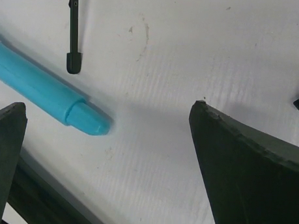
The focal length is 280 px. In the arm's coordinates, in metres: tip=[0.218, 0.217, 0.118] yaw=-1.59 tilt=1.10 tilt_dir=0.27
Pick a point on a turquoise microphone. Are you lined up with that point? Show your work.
Turquoise microphone: pixel (27, 79)
Where the gripper would land if lowered vertically: (169, 109)
Error right in the picture ≈ -0.135 m
Error up in the picture ≈ 0.031 m
Picture right, in the arm's axes = (cos(yaw), sin(yaw)) = (cos(-1.59), sin(-1.59)) = (-0.019, -1.000)
Picture up, in the arm's axes = (-sin(yaw), cos(yaw)) = (1.000, -0.019)
Move = error right × picture right + error up × picture up = -0.135 × (-0.019, -1.000) + 0.031 × (1.000, -0.019) = (0.034, 0.134) m
Goal = tip + move = (0.218, 0.217) + (0.034, 0.134) = (0.252, 0.351) m
Distance to move = √(0.034² + 0.134²) = 0.138 m
Lined up (within 0.02 m)? 0.138 ≥ 0.02, so no
